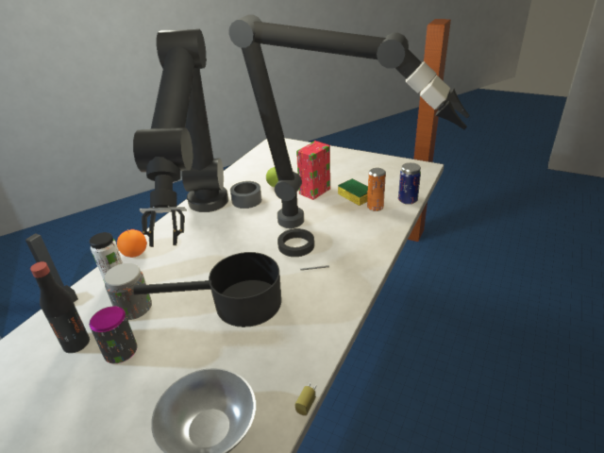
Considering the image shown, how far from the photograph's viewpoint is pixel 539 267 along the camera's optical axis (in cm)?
253.2

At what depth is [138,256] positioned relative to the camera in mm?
1313

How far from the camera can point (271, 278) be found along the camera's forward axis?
1.164 m

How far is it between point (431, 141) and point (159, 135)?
1.724 meters

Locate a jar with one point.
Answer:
[125, 290]

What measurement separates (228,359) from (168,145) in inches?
20.05

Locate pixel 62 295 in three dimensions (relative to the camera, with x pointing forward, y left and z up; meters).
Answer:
(0.958, 0.508, -0.147)

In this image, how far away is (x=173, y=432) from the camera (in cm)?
83.7

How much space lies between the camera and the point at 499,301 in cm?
233.1

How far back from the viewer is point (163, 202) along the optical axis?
1.052 metres

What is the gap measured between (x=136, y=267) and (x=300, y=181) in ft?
1.743

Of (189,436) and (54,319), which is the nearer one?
(189,436)

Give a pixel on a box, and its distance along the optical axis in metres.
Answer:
(314, 169), 1.465 metres

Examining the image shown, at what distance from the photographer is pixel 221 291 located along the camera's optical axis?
1154 millimetres

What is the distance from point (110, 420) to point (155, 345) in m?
0.187

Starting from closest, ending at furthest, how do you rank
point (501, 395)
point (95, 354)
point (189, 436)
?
1. point (189, 436)
2. point (95, 354)
3. point (501, 395)

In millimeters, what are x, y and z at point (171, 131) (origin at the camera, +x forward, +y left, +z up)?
(1074, 311, 226)

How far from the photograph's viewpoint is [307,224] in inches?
55.37

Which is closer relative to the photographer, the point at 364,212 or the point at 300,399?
the point at 300,399
